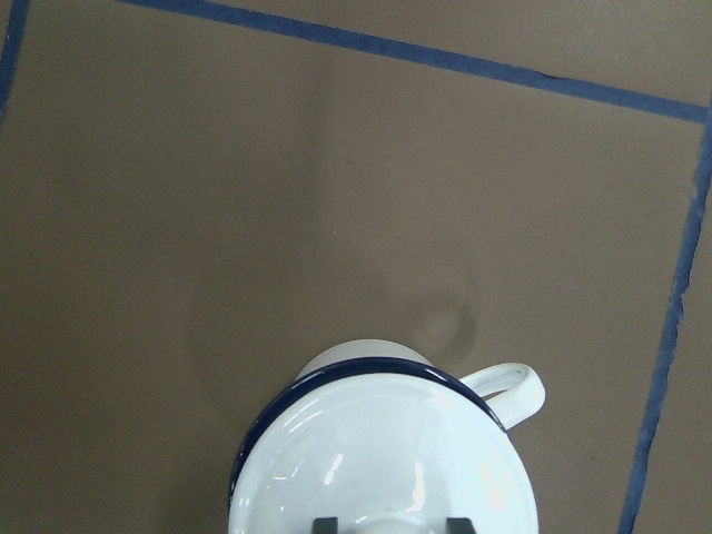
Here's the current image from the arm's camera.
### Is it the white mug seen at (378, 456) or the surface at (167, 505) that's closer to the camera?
Should be the white mug seen at (378, 456).

